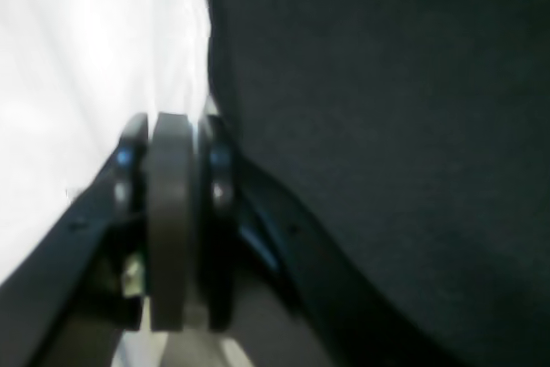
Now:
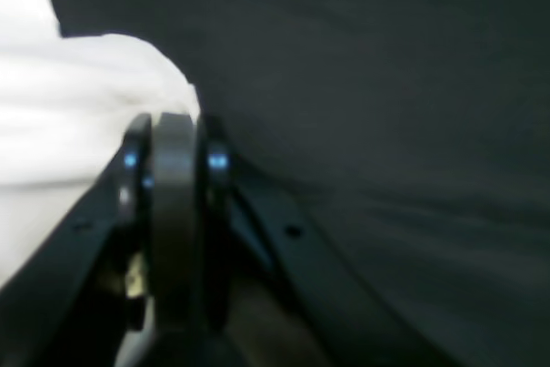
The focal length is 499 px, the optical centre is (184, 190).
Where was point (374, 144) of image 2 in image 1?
out of view
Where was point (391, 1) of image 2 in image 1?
out of view
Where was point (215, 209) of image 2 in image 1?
on the gripper
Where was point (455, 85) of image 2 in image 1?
out of view
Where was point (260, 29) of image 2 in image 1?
out of view
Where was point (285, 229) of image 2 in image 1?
on the gripper
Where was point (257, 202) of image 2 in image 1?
on the gripper
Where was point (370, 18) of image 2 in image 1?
out of view
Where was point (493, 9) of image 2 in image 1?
out of view
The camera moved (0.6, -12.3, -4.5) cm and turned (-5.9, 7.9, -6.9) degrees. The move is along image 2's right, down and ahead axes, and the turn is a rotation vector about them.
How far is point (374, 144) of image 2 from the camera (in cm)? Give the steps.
Match in image 1: out of view, so can't triangulate
Depth ≈ 21.5 cm
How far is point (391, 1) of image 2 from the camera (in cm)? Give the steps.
Match in image 1: out of view, so can't triangulate
Depth ≈ 21.1 cm
